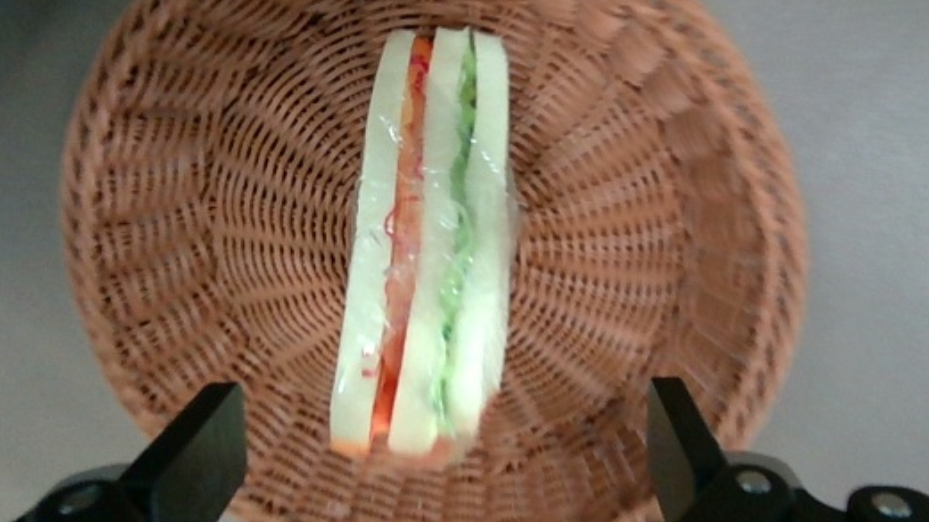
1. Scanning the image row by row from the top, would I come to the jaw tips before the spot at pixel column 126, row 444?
Yes.
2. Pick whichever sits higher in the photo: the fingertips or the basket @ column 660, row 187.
The basket @ column 660, row 187.
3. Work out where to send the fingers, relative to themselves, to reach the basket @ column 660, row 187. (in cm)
Right by 6.4 cm / up by 1.8 cm / forward by 13.6 cm.
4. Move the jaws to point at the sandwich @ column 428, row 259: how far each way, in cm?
Left by 2.3 cm / up by 1.2 cm.
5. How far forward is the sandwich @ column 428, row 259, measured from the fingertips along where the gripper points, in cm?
5.8 cm.
